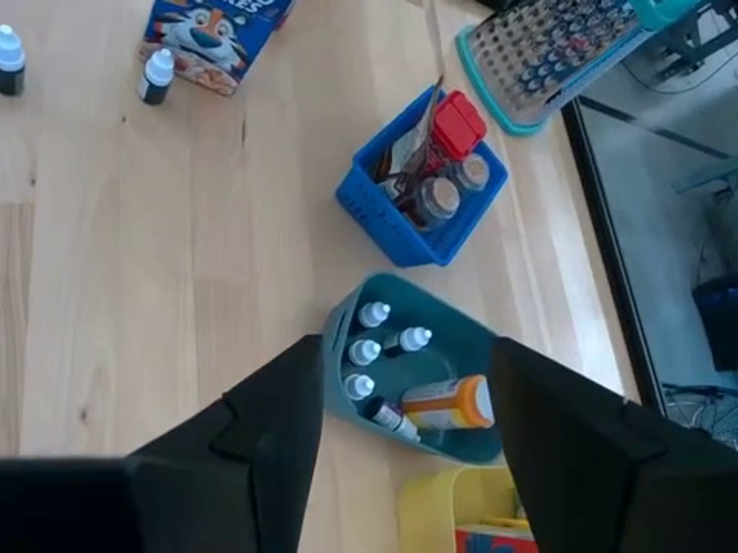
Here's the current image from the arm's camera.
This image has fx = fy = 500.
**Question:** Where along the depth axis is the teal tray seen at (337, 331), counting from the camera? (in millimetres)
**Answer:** About 348 mm from the camera.

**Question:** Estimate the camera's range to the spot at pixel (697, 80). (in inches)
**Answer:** I'd say 150.0 in.

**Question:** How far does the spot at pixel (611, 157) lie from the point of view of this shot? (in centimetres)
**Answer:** Roughly 266.6 cm from the viewpoint.

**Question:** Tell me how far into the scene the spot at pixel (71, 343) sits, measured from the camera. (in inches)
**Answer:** Around 11.4 in.

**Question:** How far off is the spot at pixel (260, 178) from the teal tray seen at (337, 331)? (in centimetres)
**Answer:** Around 14.0 cm.

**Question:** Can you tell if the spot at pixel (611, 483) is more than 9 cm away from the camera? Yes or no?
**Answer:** No.

